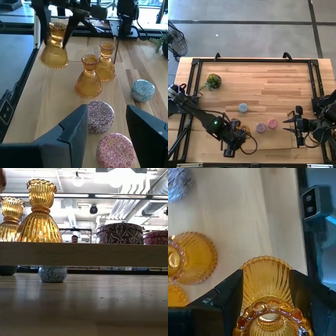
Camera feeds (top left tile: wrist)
<question>Compute the lateral displacement of the pale blue holder at [143, 90] from the center of the fingertips.</question>
<answer>0.120 m to the right.</answer>
<question>how far is the pink holder at [115, 147] off the gripper centerline, left or right?</question>
<answer>0.023 m to the right.</answer>
<question>what in-plane offset gets the end effector aligned with the purple holder at [99, 116] in the wrist cam view</question>
<answer>0.003 m to the left and 0.102 m down.</answer>
<question>How far ahead of the fingertips, along the gripper's axis, is the purple holder at [99, 116]?</question>
<answer>0.151 m.</answer>
